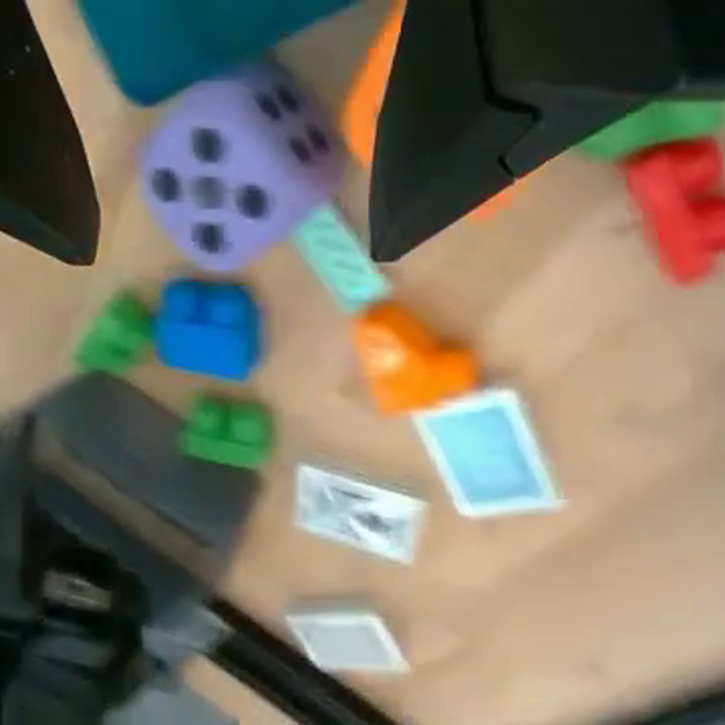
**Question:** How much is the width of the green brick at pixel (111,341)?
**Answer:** ~4.8 centimetres

